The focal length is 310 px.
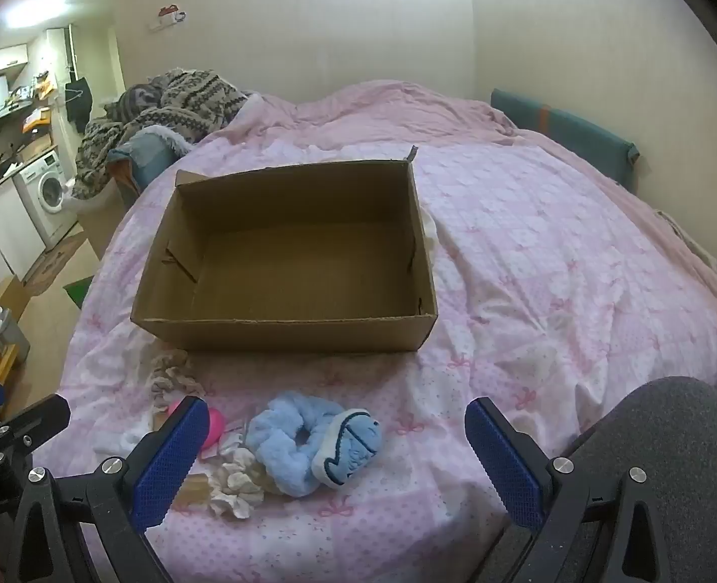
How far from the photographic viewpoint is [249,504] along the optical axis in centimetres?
17.7

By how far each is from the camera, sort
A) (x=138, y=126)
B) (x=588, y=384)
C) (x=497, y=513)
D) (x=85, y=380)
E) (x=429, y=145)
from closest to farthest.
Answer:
(x=497, y=513) → (x=588, y=384) → (x=85, y=380) → (x=138, y=126) → (x=429, y=145)

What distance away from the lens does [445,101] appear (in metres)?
1.237

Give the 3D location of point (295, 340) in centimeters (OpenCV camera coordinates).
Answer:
(-5.7, 4.5, 27.7)

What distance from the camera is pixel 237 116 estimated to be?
0.935 metres

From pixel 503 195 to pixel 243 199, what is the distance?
538 mm

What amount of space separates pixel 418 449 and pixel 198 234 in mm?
371

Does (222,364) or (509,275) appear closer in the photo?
(222,364)

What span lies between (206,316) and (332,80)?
165.7 centimetres

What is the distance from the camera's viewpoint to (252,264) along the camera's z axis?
0.383 meters

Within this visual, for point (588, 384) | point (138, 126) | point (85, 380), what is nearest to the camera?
point (588, 384)

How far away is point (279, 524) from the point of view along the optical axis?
168mm

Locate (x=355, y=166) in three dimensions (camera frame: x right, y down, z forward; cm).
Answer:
(-0.2, -13.7, 32.1)

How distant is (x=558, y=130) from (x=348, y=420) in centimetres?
135.3

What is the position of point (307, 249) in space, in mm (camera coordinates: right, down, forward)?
(-64, -54, 389)

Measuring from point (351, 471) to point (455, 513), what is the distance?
8.5 cm

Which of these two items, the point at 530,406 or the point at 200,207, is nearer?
the point at 530,406

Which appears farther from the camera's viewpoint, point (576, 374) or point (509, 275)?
point (509, 275)

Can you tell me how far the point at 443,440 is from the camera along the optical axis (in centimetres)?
22.5

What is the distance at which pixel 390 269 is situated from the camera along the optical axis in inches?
14.56

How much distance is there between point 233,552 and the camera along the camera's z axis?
14.6cm

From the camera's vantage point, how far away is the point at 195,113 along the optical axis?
2.406 feet

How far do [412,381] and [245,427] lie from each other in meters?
0.158
